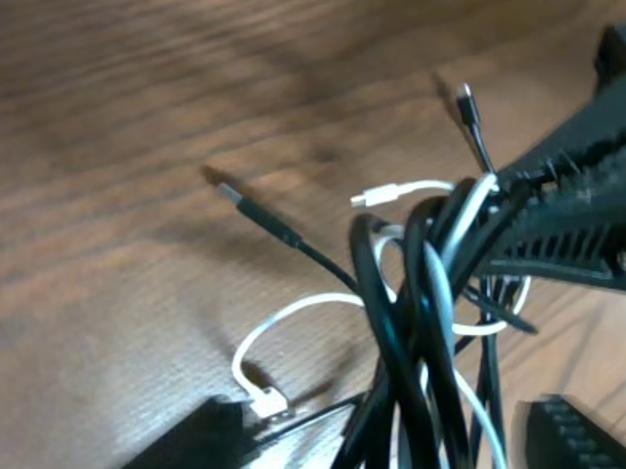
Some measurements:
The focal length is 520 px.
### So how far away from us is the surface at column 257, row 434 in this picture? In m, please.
Looks like 0.266 m.

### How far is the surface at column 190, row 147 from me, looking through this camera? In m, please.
That's 0.267 m.

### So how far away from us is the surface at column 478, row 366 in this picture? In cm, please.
I'd say 31.1 cm.

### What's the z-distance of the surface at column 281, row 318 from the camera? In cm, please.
Around 27.5 cm.

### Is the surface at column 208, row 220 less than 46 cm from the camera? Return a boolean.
True

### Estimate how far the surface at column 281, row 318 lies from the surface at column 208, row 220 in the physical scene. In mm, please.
62 mm

